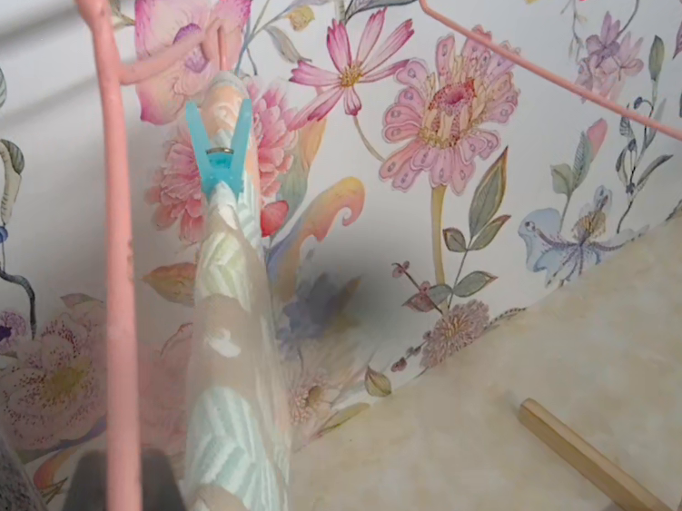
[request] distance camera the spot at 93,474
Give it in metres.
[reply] About 0.087 metres
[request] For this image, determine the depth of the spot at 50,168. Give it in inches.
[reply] About 13.5 inches
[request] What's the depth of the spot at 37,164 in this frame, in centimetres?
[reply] About 33.7 centimetres
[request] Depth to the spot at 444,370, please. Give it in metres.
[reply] About 0.732 metres
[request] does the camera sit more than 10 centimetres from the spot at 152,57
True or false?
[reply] True
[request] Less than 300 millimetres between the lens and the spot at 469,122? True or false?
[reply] False
